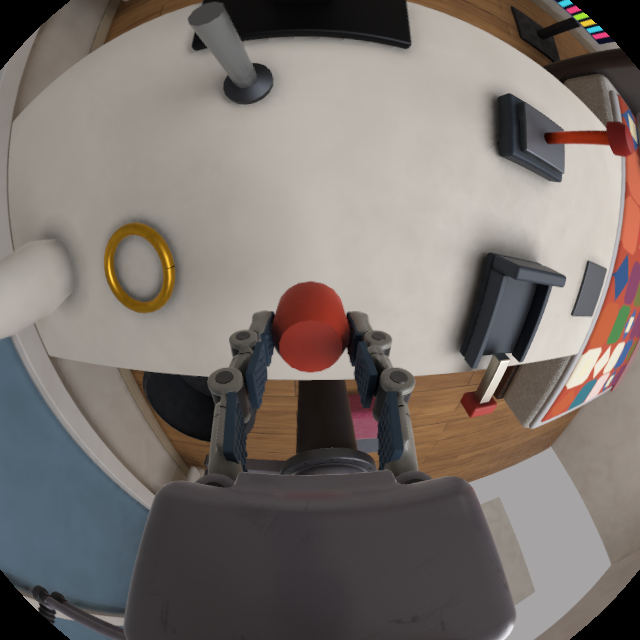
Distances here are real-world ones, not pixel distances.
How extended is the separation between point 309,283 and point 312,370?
5.4 centimetres

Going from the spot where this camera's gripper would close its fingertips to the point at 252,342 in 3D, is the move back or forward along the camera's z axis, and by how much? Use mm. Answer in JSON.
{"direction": "back", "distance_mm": 23}

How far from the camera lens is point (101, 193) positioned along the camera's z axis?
0.634 feet

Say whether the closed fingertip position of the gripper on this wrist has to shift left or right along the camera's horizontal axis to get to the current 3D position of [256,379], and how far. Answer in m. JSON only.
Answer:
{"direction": "left", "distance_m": 0.022}

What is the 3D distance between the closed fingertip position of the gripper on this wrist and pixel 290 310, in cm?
2.3

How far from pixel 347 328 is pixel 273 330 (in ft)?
0.135

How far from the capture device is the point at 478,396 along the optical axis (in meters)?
0.323

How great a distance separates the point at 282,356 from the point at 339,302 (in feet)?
0.156

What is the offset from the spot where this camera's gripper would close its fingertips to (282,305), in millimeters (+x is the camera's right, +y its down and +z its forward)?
(-16, -21, -1)

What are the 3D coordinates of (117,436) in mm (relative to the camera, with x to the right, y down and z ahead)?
(-1375, 791, 1122)

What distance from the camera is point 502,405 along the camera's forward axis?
1.736 metres

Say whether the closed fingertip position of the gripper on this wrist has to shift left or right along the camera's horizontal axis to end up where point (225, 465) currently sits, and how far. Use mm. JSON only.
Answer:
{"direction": "left", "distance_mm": 25}

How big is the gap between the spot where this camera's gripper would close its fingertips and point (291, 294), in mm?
30

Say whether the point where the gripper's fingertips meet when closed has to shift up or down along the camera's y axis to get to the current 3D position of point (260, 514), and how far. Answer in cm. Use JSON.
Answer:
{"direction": "down", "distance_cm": 2.5}

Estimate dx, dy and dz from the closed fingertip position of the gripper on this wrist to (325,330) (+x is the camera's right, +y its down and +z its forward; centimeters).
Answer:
(0.8, -0.7, -1.5)

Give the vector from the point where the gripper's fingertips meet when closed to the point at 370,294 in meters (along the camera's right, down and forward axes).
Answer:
(0.064, -0.042, 0.140)

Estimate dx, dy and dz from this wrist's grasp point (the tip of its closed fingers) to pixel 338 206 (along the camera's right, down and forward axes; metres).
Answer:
(0.024, -0.129, 0.092)

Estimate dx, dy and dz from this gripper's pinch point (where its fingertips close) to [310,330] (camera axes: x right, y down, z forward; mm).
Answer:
(0, -7, -15)

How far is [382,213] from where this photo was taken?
23.6 centimetres

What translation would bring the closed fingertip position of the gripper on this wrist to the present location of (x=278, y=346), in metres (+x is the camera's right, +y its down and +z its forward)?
(-0.017, 0.002, -0.009)
